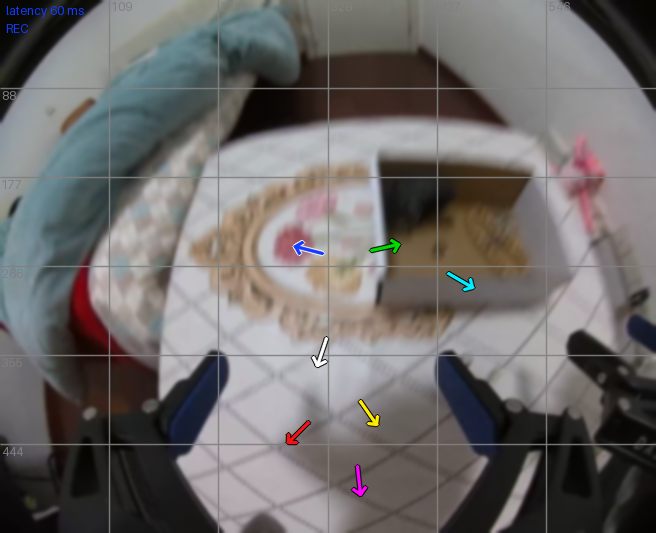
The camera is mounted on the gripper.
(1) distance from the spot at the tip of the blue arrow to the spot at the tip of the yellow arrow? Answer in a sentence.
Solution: They're about 7 inches apart.
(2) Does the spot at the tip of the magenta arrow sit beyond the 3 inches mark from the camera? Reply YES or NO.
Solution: YES
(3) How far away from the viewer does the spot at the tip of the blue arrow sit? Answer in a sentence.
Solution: That's 10 inches.
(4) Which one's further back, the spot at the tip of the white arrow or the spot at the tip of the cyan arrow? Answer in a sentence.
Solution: The spot at the tip of the white arrow is more distant.
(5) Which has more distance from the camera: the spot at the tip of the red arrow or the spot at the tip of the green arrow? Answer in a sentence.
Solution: I think the spot at the tip of the green arrow.
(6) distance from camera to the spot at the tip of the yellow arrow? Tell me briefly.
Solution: Depth: 7 inches.
